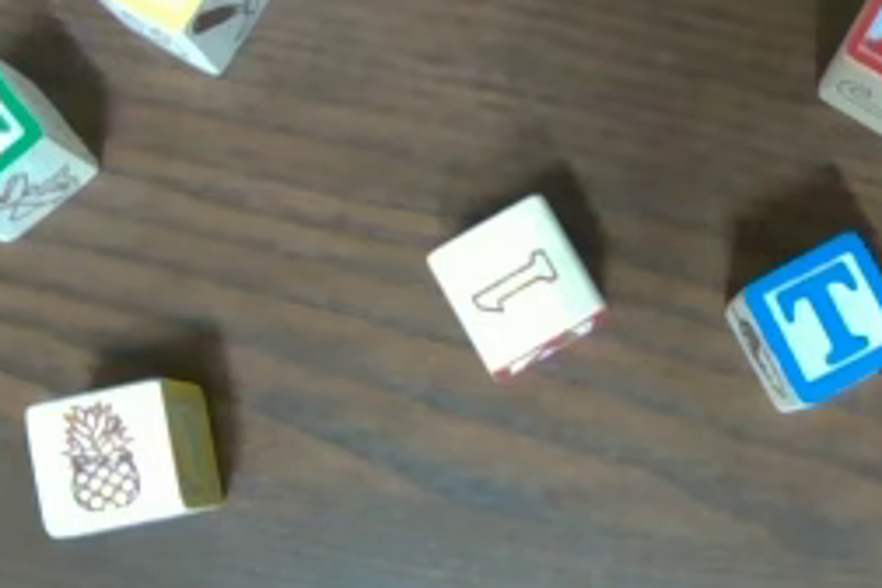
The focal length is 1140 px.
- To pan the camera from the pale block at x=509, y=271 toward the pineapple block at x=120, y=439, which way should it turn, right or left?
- left
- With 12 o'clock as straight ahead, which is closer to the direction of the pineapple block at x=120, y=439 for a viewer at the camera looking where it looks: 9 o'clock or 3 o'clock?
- 9 o'clock
